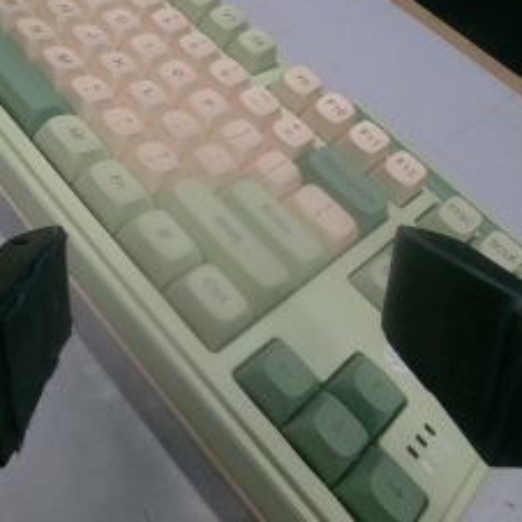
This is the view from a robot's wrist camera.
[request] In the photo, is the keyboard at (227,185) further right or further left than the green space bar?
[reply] right
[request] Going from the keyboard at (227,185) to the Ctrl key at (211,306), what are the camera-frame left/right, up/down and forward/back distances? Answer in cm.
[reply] left: 0.7, down: 3.8 and back: 3.4
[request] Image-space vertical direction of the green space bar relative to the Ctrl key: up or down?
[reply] up
